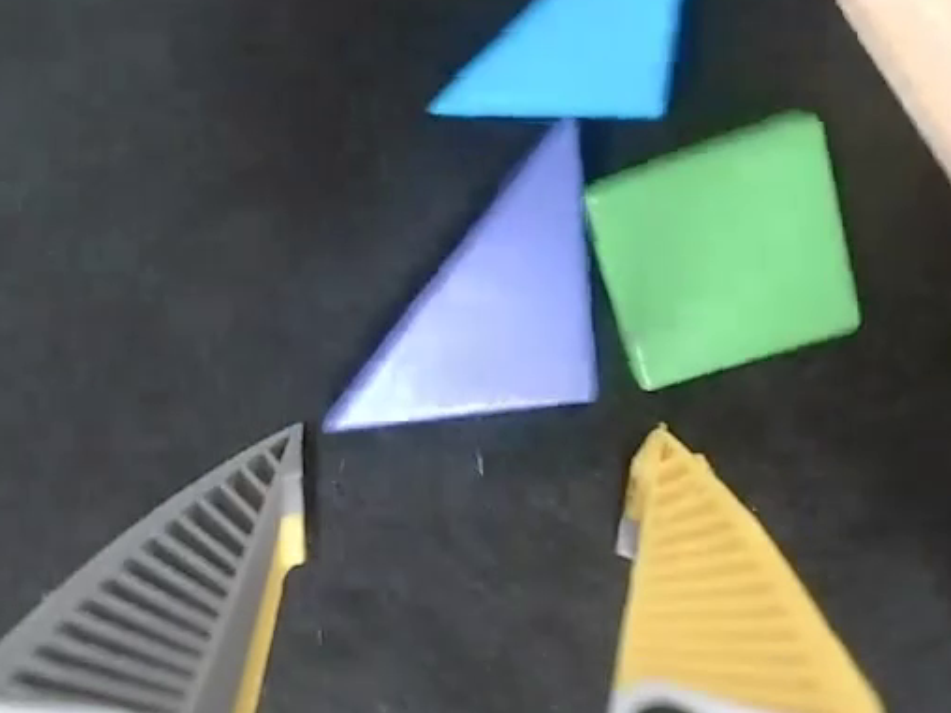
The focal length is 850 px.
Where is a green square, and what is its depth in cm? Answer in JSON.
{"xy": [725, 247], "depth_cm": 12.9}
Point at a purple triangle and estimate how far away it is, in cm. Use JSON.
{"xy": [491, 322], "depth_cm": 14.1}
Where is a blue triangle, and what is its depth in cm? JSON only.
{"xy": [594, 32], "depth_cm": 12.2}
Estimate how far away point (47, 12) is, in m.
0.137
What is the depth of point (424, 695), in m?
0.177
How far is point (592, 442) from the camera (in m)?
0.152
